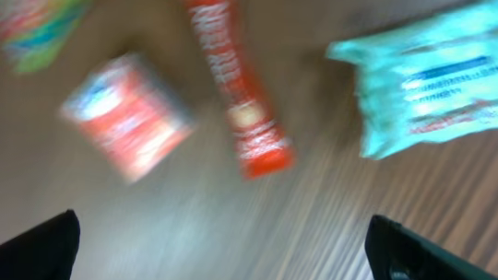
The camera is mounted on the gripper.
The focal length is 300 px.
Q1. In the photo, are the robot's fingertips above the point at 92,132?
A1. no

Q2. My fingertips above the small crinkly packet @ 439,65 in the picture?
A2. no

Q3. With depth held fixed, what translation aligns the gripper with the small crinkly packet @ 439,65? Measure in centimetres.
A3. right by 13.7 cm, then up by 2.4 cm

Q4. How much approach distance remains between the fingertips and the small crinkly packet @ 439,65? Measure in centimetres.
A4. 11.4 cm

